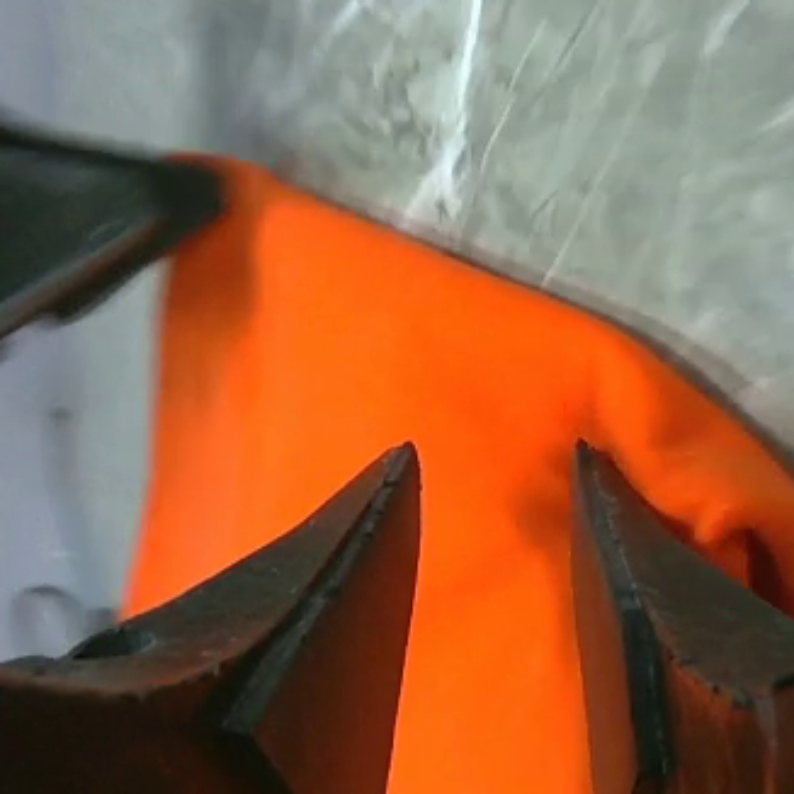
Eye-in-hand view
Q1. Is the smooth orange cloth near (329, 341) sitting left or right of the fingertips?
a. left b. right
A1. a

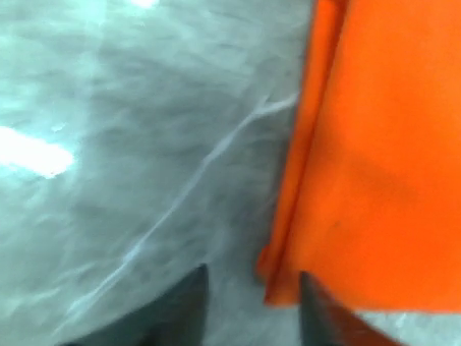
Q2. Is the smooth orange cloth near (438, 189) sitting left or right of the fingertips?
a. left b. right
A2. b

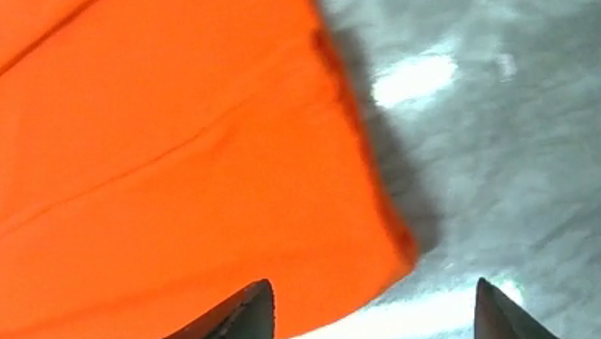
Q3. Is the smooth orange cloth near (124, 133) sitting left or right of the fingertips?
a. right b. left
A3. b

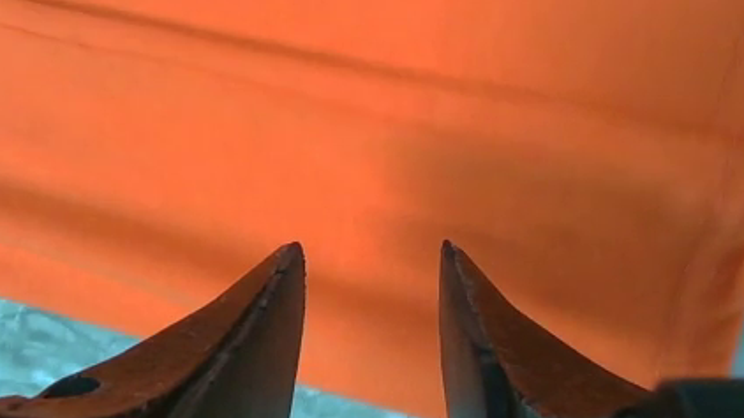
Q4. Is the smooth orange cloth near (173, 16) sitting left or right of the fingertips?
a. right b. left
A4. b

